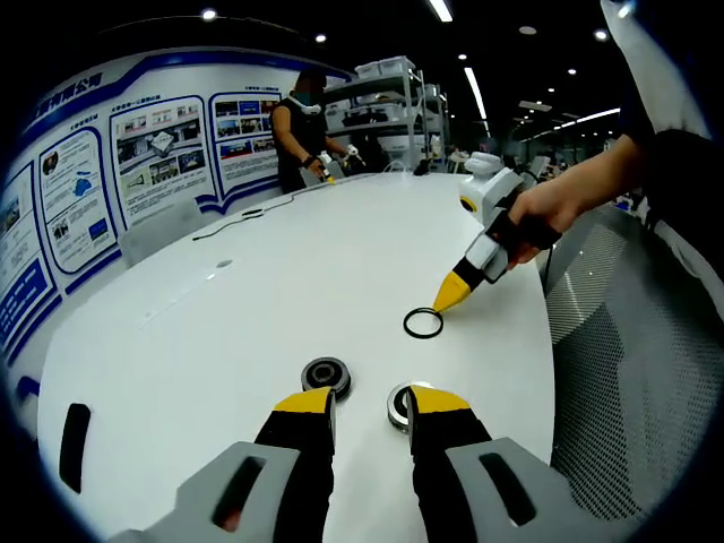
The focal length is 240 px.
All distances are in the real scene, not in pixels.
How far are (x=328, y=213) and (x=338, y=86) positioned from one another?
7.525 ft

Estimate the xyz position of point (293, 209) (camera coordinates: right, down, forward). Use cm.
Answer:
(-27.2, -25.2, 83.7)

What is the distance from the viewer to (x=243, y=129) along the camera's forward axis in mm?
1861

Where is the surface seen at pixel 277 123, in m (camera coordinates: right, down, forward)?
(-0.521, -0.899, 1.121)

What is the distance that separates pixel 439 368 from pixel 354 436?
9.9cm

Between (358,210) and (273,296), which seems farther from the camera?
(358,210)

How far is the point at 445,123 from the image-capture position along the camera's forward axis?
2.99m

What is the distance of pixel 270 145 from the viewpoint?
223.1 centimetres

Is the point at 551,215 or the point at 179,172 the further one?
the point at 179,172

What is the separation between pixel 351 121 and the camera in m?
2.26

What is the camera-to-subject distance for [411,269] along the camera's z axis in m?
0.37

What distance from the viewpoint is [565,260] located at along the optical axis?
0.929 feet

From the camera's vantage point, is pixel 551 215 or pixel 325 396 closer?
pixel 325 396

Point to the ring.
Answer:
[423,324]

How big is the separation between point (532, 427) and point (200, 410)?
301 millimetres

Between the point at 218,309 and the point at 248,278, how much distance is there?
0.09m

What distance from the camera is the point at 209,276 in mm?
426

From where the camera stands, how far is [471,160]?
0.777ft
